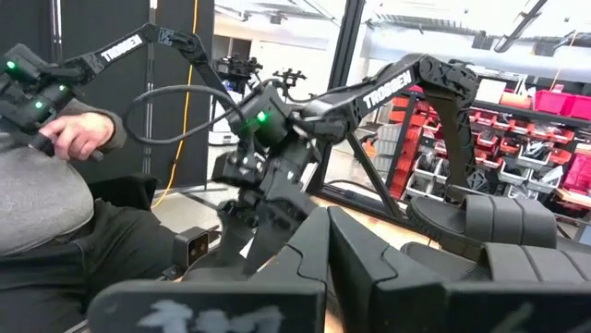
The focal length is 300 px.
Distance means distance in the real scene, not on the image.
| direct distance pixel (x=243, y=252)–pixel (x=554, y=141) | 206 cm. |
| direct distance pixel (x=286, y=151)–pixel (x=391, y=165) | 221 cm. |
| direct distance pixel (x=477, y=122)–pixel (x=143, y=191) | 195 cm. |
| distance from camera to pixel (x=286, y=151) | 40 cm. |
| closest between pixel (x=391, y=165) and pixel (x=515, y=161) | Pixel (x=515, y=161). |
